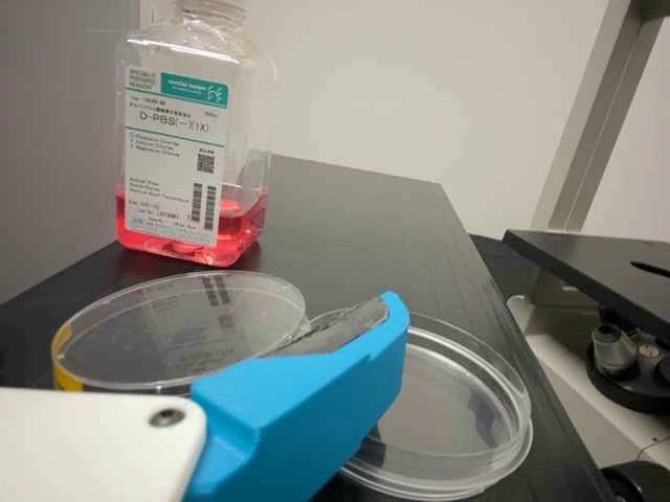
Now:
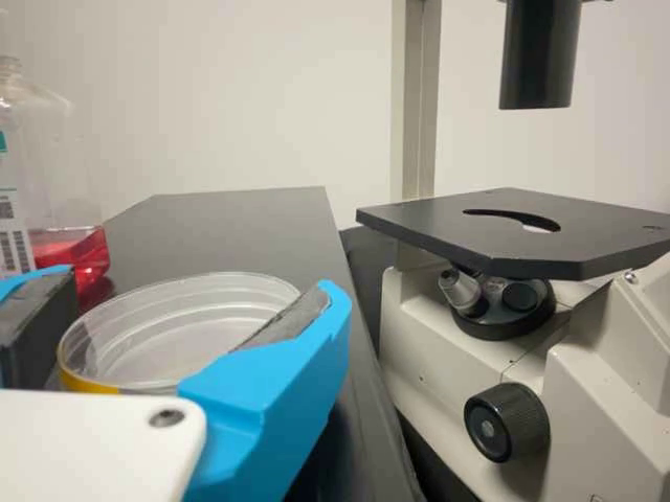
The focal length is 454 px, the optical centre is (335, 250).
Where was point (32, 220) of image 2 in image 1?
[227, 176]
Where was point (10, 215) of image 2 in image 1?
[211, 170]
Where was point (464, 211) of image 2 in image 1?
[632, 263]
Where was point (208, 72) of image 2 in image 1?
[340, 40]
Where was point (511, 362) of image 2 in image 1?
[655, 440]
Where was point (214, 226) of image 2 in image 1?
[343, 206]
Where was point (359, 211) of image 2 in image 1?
[509, 232]
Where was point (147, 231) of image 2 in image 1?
[280, 196]
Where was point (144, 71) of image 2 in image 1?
[280, 26]
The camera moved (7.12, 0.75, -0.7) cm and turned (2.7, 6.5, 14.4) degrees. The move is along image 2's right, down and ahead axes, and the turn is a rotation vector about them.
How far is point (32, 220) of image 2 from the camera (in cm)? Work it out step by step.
Same point in image 1: (227, 176)
Lens distortion: small
Without the rotation = (227, 176) rotated by (-2.7, -6.5, -14.4) degrees = (159, 232)
Parallax in x = 159 - 32 = 127 px
Pixels from centre = 159 - 335 = -176 px
Depth = (focal length * move right - pixels from centre * move ahead) / parallax = (454 * 7.12 - (-176) * (-0.7)) / 127 = (3232.48 - 123.2) / 127 = 3109.28 / 127 = 24.5 cm
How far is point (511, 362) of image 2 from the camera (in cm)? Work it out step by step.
Same point in image 1: (655, 440)
Lens distortion: small
Without the rotation = (655, 440) rotated by (-2.7, -6.5, -14.4) degrees = (624, 375)
Parallax in x = 624 - 511 = 113 px
Pixels from centre = 624 - 335 = 289 px
Depth = (focal length * move right - pixels from centre * move ahead) / parallax = (454 * 7.12 - 289 * (-0.7)) / 113 = (3232.48 - (-202.3)) / 113 = 3434.78 / 113 = 30.4 cm
